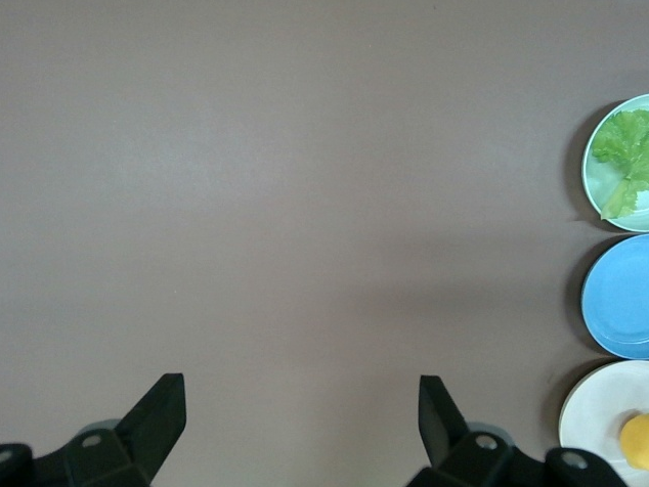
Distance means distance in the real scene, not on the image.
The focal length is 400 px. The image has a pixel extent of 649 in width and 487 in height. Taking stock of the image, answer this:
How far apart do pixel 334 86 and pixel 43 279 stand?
0.539m

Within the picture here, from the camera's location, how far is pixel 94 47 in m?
0.575

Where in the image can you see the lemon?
(639, 441)

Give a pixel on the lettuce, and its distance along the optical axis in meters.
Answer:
(626, 152), 0.570 meters

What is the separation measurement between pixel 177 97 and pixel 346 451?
0.619 m

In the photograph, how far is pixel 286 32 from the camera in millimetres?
573

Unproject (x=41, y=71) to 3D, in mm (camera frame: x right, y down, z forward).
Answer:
(-413, -252, 580)

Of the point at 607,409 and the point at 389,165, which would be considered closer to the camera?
the point at 389,165

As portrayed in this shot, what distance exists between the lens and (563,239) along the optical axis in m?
0.609

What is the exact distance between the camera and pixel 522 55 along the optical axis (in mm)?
576

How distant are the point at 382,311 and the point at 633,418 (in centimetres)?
44.6

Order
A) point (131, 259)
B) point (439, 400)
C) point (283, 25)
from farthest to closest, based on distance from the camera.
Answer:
point (131, 259), point (283, 25), point (439, 400)

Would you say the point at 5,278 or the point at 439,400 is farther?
the point at 5,278

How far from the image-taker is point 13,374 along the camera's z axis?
0.637 meters

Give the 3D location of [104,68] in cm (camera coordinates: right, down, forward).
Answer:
(-32.1, -25.6, 57.9)

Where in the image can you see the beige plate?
(590, 417)

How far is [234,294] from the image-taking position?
0.620m

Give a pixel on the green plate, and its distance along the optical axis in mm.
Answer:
(596,186), 580 mm

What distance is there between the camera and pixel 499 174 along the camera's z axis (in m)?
0.596

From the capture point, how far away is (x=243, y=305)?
622 millimetres

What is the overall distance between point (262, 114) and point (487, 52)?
34.1 cm
